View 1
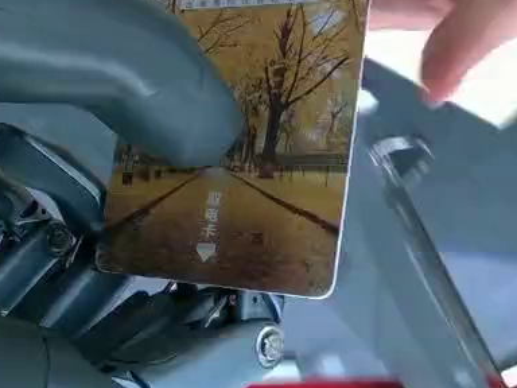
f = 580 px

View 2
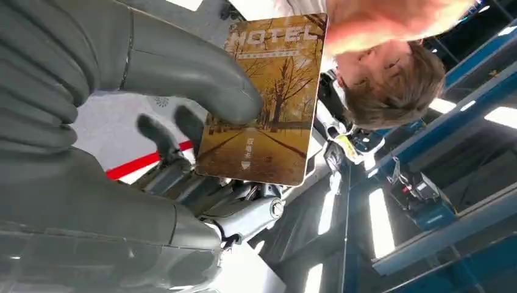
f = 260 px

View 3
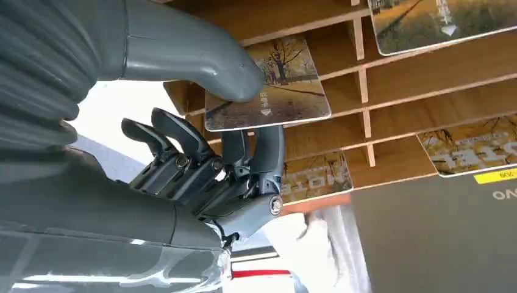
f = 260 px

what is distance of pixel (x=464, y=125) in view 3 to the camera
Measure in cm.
14.8 cm.
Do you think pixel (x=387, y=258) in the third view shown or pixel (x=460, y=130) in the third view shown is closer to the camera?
The closer one is pixel (x=460, y=130) in the third view shown.
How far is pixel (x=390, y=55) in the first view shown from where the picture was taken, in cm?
That's 44.7 cm.
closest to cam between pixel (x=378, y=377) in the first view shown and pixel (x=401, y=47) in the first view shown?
Pixel (x=401, y=47) in the first view shown is closer.
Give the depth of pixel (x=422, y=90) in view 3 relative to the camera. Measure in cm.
Pixel (x=422, y=90) in view 3 sits about 13.9 cm away.
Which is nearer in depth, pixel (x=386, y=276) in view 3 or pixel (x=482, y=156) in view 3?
Pixel (x=482, y=156) in view 3 is nearer the lens.
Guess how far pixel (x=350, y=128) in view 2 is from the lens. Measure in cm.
188.0 cm or so.
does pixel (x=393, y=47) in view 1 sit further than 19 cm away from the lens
Yes.
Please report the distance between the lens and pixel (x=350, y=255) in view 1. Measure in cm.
About 135.6 cm.
